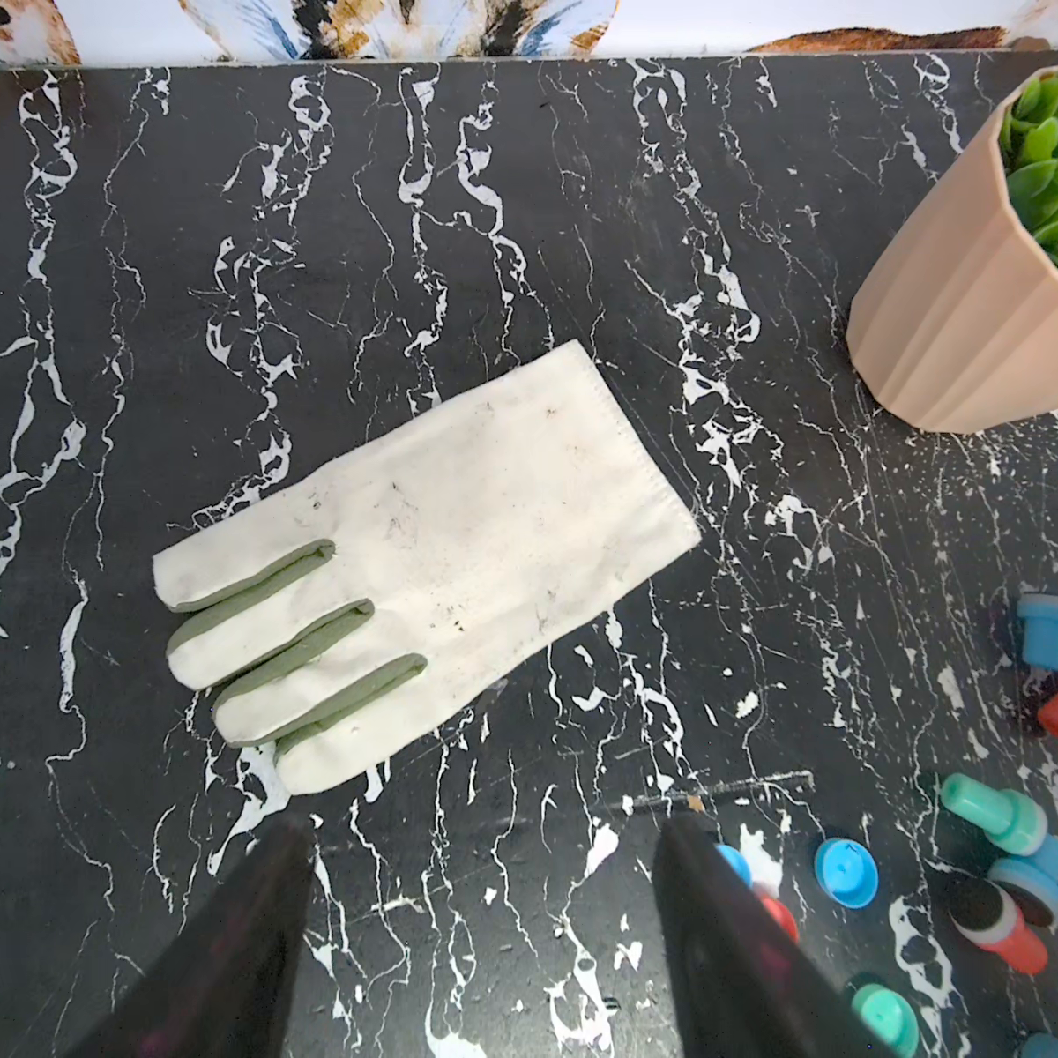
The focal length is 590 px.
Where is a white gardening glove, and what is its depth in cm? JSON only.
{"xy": [431, 558], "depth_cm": 29.8}
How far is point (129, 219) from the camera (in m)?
0.349
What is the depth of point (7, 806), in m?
0.263
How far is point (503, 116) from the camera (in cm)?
39.3
